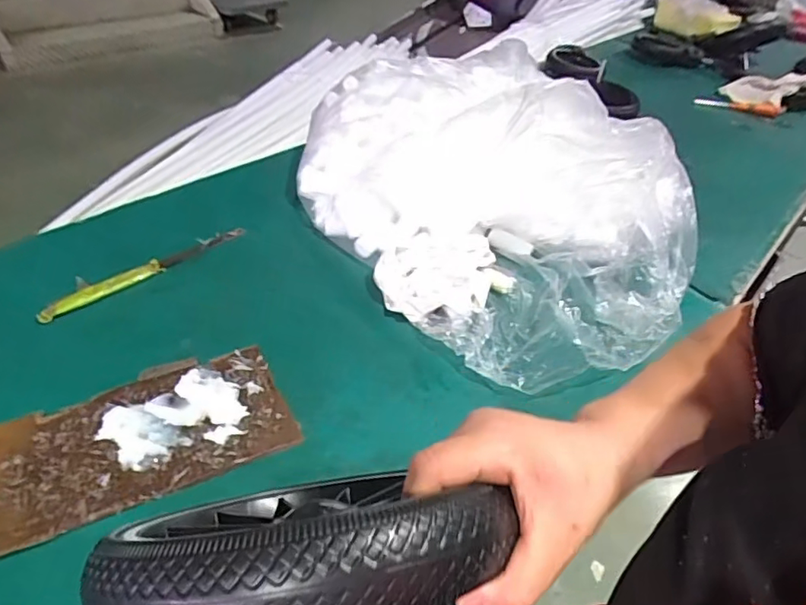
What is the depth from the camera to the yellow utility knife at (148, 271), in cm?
77.2
